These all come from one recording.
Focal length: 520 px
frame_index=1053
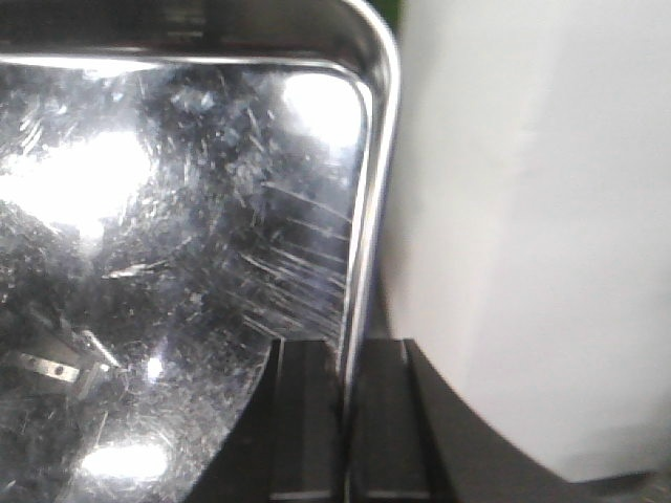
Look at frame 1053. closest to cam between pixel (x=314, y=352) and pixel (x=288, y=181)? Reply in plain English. Out of pixel (x=314, y=352) and pixel (x=288, y=181), closest to the camera is pixel (x=314, y=352).
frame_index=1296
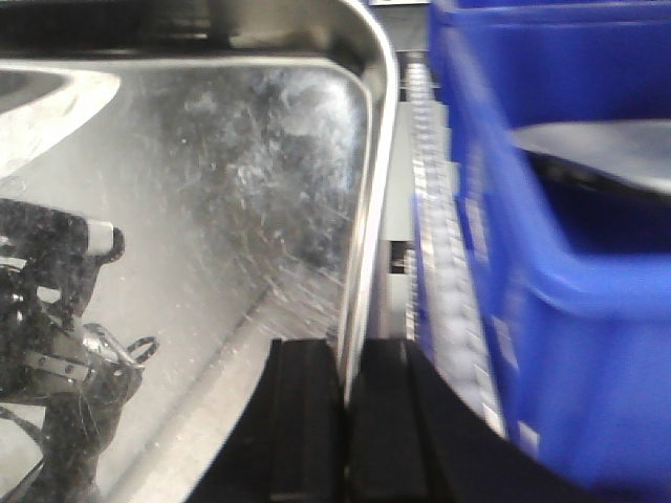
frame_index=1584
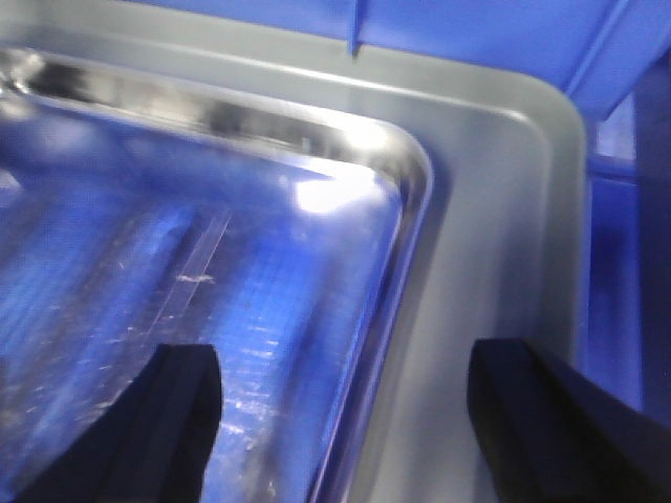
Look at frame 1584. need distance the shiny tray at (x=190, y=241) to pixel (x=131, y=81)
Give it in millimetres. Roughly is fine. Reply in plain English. A string stretched from the shiny tray at (x=190, y=241) to pixel (x=131, y=81) would measure 76 mm.
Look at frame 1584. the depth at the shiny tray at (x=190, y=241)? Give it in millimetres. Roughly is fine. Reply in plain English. Measured from the camera, the shiny tray at (x=190, y=241) is 224 mm away.
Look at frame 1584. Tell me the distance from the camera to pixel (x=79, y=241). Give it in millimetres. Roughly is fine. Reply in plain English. The distance from the camera to pixel (x=79, y=241) is 221 mm.
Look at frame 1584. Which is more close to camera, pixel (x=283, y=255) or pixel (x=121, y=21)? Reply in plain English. Pixel (x=283, y=255) and pixel (x=121, y=21) differ in depth, and the closer of them is pixel (x=283, y=255).
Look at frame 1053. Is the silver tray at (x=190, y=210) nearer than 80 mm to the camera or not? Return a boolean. false
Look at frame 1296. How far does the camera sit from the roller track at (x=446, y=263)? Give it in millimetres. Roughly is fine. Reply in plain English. The distance from the camera to the roller track at (x=446, y=263) comes out to 545 mm.
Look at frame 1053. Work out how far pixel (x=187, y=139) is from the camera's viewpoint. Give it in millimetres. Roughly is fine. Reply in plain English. The distance between the lens and pixel (x=187, y=139) is 161 mm.
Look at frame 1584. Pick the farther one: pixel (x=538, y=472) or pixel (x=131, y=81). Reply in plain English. Of pixel (x=538, y=472) and pixel (x=131, y=81), the one sitting further away is pixel (x=131, y=81).
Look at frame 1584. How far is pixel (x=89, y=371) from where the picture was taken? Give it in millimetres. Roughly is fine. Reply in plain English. From the lens, pixel (x=89, y=371) is about 203 mm away.
